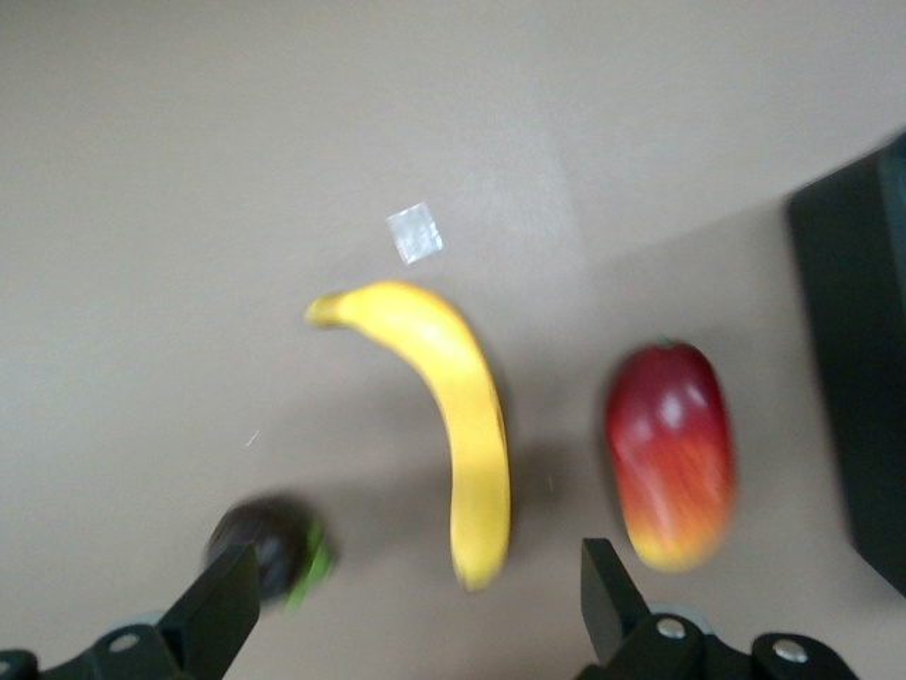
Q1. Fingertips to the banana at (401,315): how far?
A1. approximately 152 millimeters

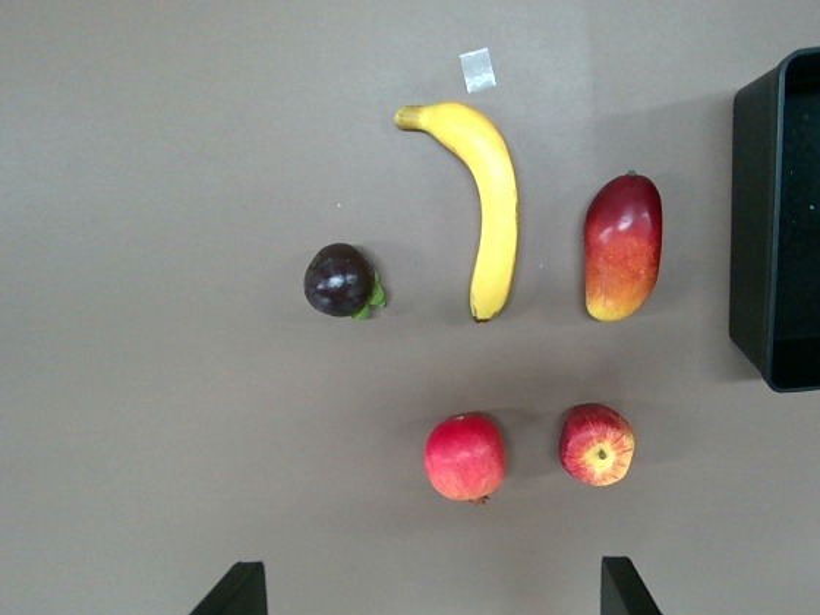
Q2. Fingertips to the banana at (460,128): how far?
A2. approximately 369 millimeters

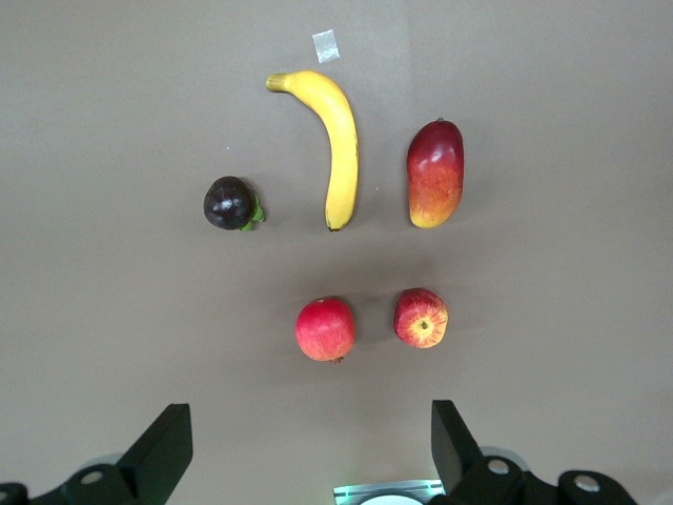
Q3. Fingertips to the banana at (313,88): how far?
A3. approximately 361 millimeters

